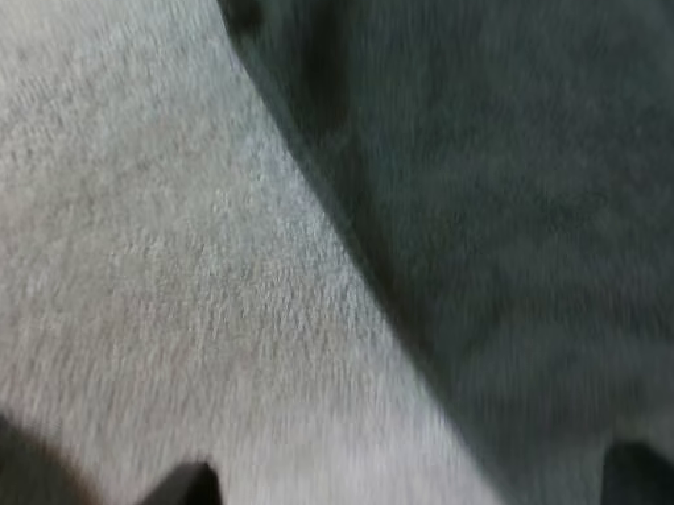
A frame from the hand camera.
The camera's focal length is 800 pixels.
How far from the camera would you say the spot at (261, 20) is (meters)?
Looks like 0.284 meters.
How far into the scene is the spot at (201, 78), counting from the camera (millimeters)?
The depth is 288 millimeters.
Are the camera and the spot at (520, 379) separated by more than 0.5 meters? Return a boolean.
False
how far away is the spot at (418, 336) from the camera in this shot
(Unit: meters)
It's roughly 0.285 meters from the lens.
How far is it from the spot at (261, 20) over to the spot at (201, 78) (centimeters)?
3.0 centimeters
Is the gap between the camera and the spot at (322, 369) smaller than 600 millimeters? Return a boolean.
True
